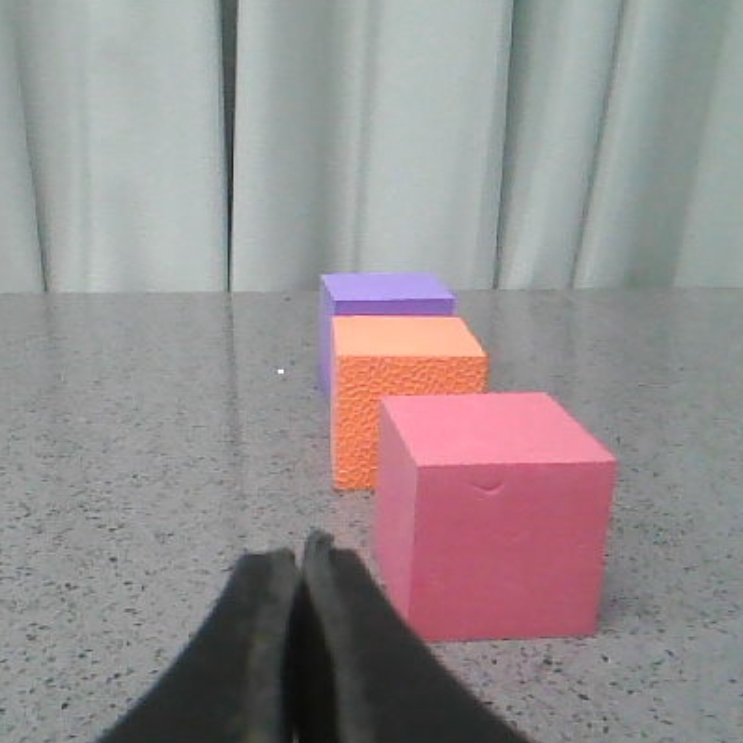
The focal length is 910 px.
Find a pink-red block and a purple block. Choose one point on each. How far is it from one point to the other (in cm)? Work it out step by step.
Pink-red block: at (495, 486), depth ≈ 26.8 cm
Purple block: at (346, 292), depth ≈ 47.3 cm
Gap in the image plane ≈ 8.7 cm
Depth gap = 47.3 − 26.8 = 20.5 cm
Total distance = √(gap in the image plane² + depth gap²) = √(8.7² + 20.5²) = 22.3 cm
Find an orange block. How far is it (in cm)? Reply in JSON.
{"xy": [389, 355], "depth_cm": 36.7}
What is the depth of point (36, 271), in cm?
71.8
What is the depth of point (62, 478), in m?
0.397
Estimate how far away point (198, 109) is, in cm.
68.0
